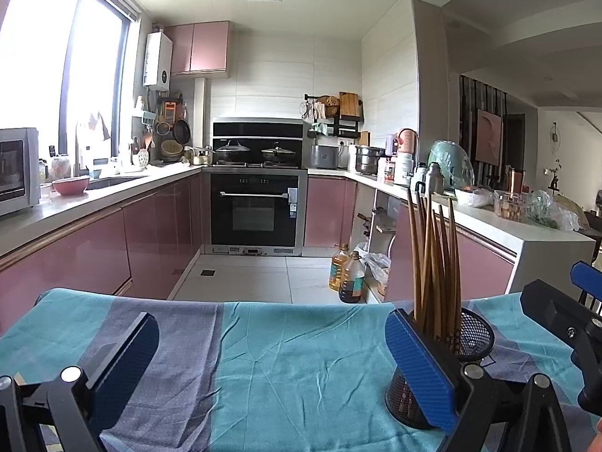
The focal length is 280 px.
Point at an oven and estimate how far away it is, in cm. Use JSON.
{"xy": [257, 207], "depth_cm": 239.4}
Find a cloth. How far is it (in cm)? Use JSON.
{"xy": [257, 420], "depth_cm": 21.6}
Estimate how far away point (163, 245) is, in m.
1.50
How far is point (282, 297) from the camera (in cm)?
186.6
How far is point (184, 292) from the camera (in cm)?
183.6
